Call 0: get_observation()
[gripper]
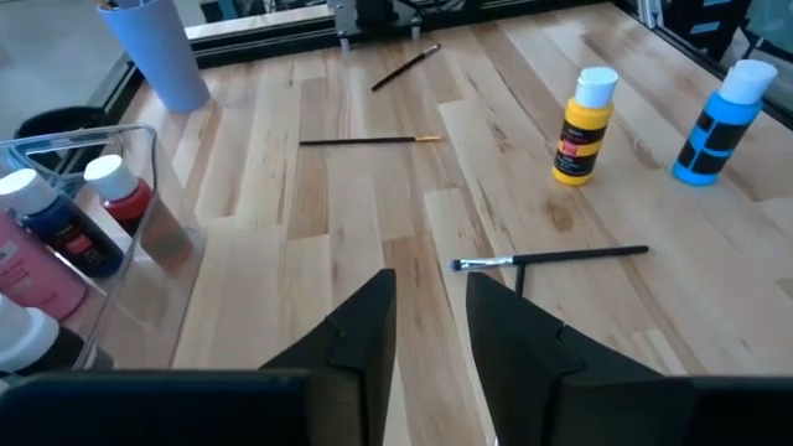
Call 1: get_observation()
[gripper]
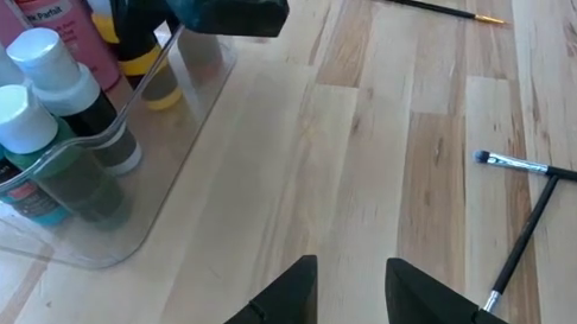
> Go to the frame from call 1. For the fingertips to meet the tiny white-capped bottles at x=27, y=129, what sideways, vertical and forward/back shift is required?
Left 15.3 cm, up 3.1 cm and forward 9.0 cm.
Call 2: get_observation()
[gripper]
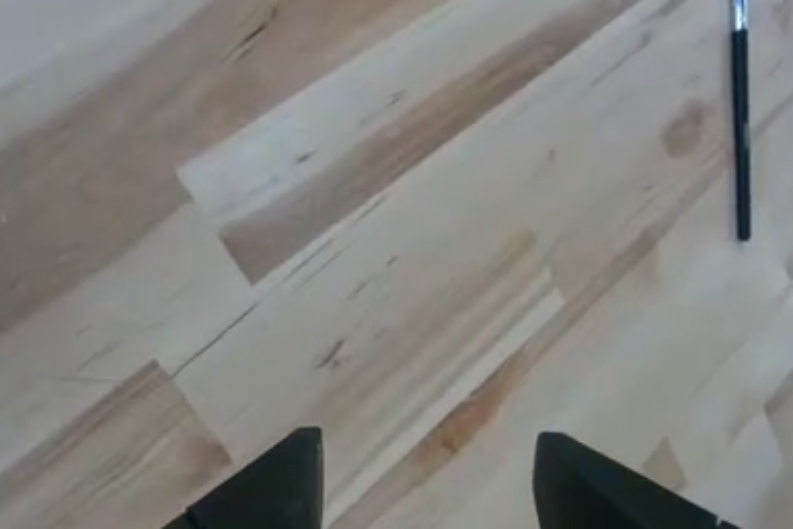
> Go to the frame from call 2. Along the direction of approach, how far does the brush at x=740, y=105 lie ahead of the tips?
26.3 cm.
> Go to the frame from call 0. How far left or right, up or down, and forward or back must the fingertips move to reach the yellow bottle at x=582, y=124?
Right 13.5 cm, up 2.3 cm and forward 22.9 cm.
